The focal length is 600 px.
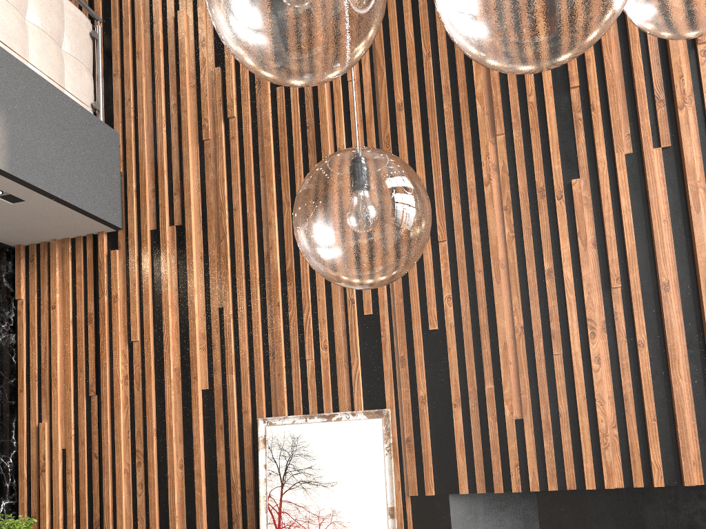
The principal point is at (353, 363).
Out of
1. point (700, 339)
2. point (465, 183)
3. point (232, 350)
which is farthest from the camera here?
point (232, 350)

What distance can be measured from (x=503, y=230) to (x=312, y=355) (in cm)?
118

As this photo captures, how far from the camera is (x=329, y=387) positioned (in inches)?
126

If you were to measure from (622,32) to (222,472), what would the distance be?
308 cm

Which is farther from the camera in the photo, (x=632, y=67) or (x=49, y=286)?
(x=49, y=286)

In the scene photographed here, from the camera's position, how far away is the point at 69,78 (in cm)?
340

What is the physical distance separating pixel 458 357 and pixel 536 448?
586mm

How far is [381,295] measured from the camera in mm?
3188

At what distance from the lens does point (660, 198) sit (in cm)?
290

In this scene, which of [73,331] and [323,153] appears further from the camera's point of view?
[73,331]

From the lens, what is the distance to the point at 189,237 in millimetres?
3476

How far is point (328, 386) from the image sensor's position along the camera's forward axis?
10.6ft

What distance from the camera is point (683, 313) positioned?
2838mm

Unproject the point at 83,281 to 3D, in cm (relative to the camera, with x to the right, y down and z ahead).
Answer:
(-164, -50, 368)

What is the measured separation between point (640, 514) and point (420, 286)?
5.53ft

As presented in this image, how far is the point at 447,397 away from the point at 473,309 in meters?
0.47

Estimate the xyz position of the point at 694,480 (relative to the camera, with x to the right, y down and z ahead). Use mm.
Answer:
(1548, 534, 2735)

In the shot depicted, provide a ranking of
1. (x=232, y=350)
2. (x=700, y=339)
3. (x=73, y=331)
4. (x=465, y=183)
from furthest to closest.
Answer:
(x=73, y=331), (x=232, y=350), (x=465, y=183), (x=700, y=339)

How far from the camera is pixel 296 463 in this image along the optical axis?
10.4ft

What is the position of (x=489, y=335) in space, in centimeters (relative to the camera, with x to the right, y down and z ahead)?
(69, -14, 305)

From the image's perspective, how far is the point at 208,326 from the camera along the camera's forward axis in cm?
344

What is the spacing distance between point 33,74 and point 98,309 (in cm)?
128

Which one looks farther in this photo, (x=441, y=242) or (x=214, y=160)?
(x=214, y=160)
